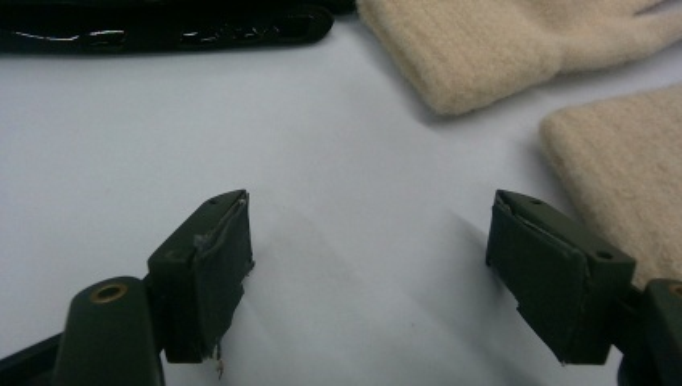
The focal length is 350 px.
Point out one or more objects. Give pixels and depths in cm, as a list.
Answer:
- cream cuffs (483, 55): 12.7 cm

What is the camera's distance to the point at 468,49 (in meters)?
0.128

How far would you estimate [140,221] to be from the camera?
0.113m

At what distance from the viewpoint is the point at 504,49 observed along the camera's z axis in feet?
0.420

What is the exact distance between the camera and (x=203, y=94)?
0.459 ft

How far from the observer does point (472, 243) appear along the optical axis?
0.111 metres

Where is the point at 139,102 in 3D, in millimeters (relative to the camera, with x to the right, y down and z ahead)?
(-80, -36, 138)

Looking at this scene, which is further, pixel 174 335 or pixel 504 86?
pixel 504 86

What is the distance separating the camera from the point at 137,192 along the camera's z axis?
0.387ft

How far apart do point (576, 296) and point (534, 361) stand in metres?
0.037

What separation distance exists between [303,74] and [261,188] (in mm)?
56

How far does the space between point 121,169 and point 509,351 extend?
136mm

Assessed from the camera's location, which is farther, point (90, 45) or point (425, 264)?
point (90, 45)

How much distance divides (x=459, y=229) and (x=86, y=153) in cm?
13.4

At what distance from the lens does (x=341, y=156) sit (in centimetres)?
12.6

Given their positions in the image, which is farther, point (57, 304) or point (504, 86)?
point (504, 86)

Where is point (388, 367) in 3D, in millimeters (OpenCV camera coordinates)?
(13, 47, 93)

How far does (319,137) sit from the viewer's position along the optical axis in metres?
0.130
